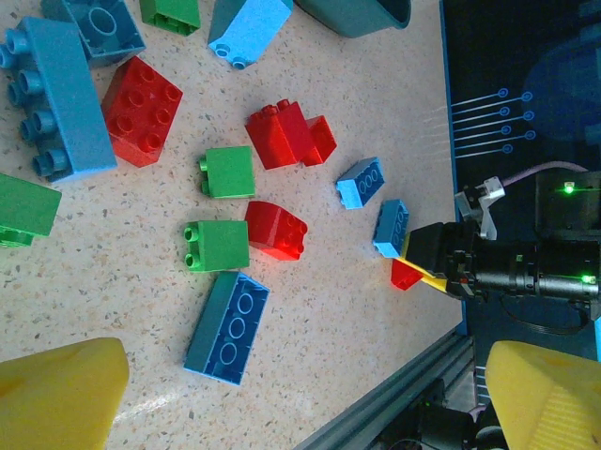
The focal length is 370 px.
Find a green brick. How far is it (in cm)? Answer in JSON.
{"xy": [218, 243], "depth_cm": 23.0}
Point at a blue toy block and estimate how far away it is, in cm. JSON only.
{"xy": [51, 86], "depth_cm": 14.8}
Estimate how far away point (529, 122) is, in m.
0.674
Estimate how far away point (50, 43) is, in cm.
14.8
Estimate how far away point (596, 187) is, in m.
0.323
